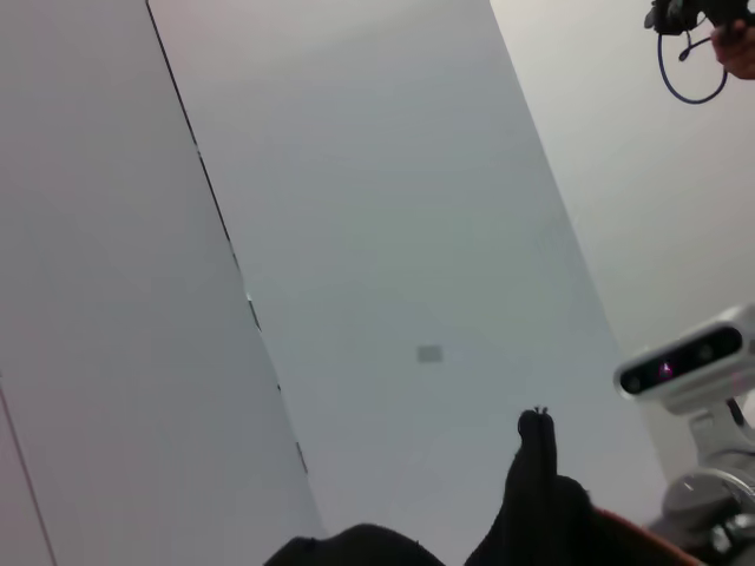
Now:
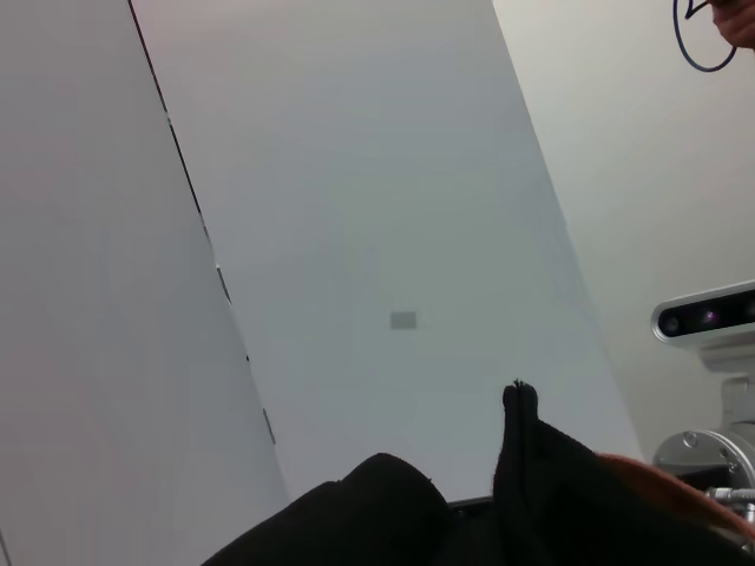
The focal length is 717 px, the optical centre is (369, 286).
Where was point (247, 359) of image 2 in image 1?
[278, 387]
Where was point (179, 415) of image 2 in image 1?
[216, 446]
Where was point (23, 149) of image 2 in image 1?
[69, 200]
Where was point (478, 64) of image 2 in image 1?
[493, 104]
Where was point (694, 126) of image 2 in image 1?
[713, 149]
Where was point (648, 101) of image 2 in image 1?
[666, 126]
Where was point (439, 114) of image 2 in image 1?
[457, 153]
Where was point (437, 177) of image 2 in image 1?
[456, 212]
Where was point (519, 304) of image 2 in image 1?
[540, 333]
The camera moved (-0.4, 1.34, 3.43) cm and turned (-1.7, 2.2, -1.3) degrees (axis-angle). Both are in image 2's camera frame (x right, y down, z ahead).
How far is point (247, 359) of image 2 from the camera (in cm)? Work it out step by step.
Match in image 1: (278, 387)
Lens distortion: small
With the camera's turn undone = (278, 387) rotated by (1.7, -2.2, 1.3) degrees = (248, 363)
Disparity in y = 363 − 359 = 4 px, too small to triangulate
Depth by eye ≈ 86.8 cm
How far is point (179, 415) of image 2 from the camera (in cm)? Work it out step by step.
Match in image 1: (216, 446)
Lens distortion: small
With the camera's turn undone = (216, 446) rotated by (1.7, -2.2, 1.3) degrees = (185, 421)
Disparity in x = 185 − 179 = 6 px, too small to triangulate
Depth by eye ≈ 72.8 cm
